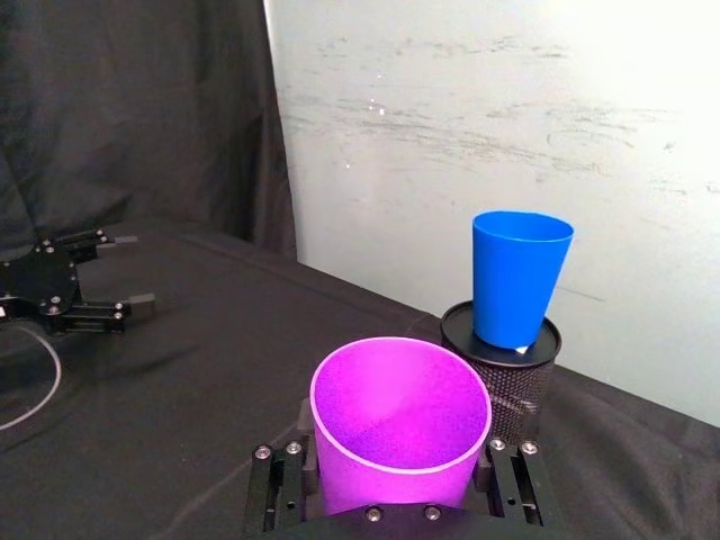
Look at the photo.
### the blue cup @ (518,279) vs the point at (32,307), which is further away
The point at (32,307).

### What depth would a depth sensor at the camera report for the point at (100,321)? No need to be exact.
34 cm.

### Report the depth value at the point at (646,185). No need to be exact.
56 cm.

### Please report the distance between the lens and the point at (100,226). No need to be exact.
78 cm.

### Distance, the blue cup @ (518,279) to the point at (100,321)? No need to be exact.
31 cm.

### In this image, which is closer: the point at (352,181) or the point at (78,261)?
The point at (78,261).

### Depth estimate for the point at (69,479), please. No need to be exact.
32 cm.

